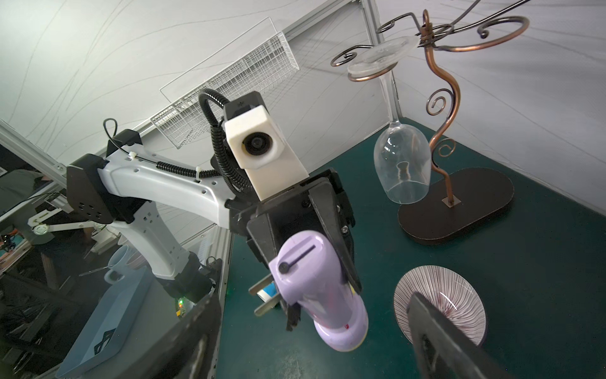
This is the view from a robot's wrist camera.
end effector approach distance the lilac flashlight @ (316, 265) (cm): 2.9
